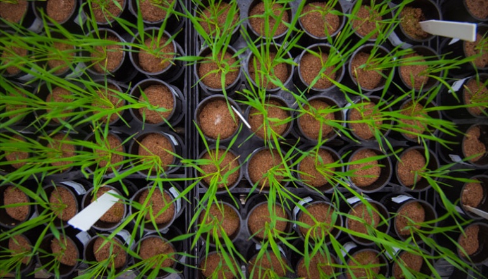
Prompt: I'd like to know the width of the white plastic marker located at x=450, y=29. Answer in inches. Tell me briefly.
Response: About 0.8 in, judging by the image.

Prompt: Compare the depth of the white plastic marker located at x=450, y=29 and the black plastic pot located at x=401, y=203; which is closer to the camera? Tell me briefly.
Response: The white plastic marker.

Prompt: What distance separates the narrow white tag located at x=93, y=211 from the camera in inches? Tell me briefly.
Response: It's roughly 15.1 in from the lens.

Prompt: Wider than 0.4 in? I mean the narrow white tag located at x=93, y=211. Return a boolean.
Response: True

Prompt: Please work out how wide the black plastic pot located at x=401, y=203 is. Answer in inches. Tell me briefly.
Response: Just about 3.7 in.

